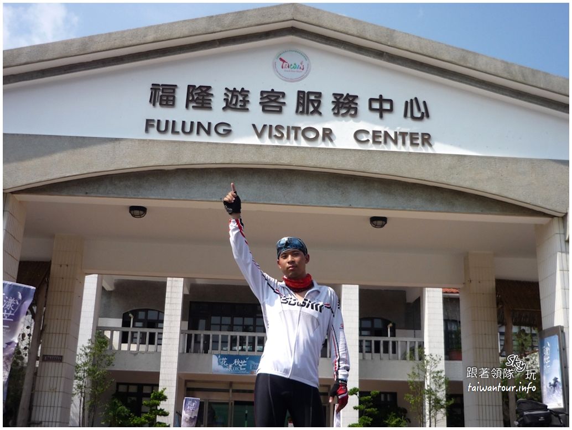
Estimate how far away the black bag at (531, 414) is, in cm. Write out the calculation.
Endpoints: (515, 412), (550, 413)
Real size ≈ 30.6 cm
Size in pixels = √((550 - 515)² + (413 - 412)²) = 35 px
Focal length ≈ 640 px
Depth = focal length · real size / size in pixels = 640 · 30.6 / 35 = 559.5 cm
